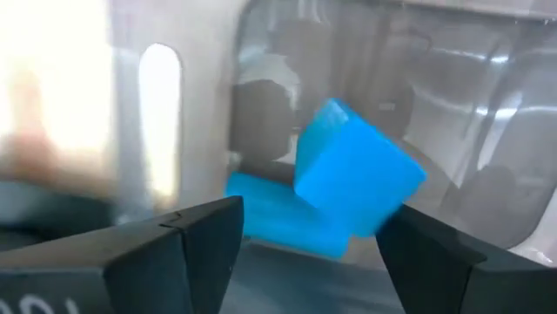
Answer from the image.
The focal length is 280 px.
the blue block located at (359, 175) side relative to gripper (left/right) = right
